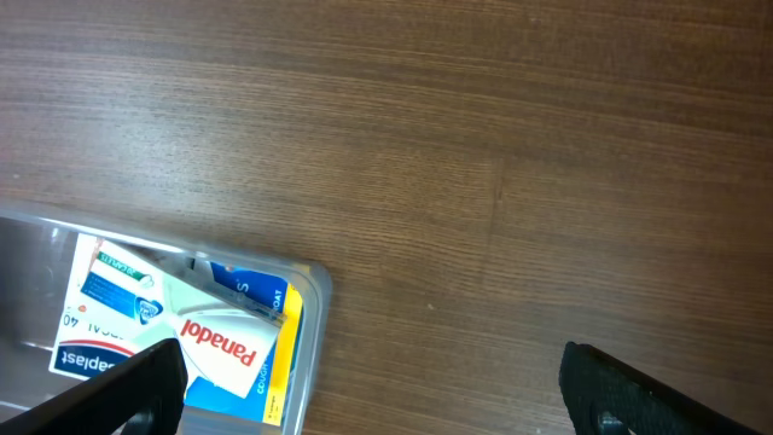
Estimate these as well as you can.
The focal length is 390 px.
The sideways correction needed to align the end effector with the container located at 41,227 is 27.4 centimetres to the left.
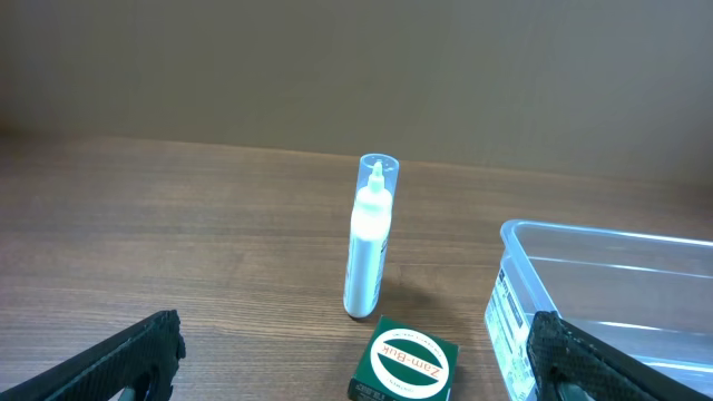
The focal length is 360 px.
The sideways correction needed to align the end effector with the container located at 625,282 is 23.4 centimetres to the right.
